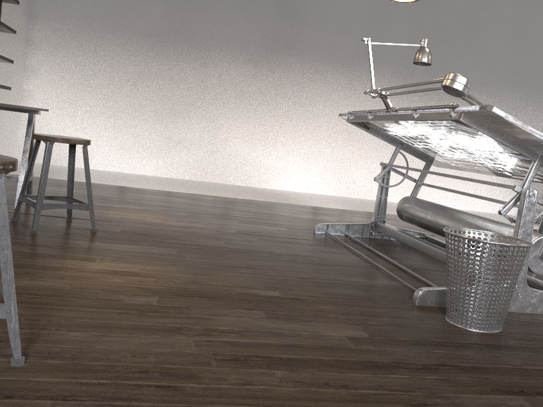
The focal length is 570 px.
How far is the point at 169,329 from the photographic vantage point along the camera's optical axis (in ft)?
6.14

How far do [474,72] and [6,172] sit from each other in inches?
296

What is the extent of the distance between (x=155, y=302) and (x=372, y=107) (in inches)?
237

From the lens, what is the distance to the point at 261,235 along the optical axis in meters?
3.85

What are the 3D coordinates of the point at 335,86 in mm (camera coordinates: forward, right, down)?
(7511, 854, -1559)

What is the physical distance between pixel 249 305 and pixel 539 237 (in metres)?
1.49

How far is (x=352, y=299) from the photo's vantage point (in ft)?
8.27

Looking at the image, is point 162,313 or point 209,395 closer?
point 209,395

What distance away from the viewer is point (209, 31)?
7.11m

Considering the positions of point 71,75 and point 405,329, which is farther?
point 71,75

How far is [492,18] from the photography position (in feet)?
25.6

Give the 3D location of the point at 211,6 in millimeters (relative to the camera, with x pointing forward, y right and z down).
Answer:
(7074, -751, -2483)

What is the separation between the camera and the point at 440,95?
25.6ft

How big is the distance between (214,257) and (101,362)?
1459mm

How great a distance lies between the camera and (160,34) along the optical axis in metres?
7.00

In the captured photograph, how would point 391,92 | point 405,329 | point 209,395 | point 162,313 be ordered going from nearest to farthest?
point 209,395, point 162,313, point 405,329, point 391,92

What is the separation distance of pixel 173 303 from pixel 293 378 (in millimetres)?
691

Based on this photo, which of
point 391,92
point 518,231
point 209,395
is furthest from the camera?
point 391,92

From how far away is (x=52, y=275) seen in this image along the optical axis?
2.30 meters

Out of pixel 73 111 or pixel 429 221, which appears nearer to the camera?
pixel 429 221

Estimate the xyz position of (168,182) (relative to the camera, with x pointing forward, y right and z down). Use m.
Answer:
(6.63, -1.20, -0.24)

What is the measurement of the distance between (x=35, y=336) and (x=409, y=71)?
22.6 ft

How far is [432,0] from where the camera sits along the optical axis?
7602 mm
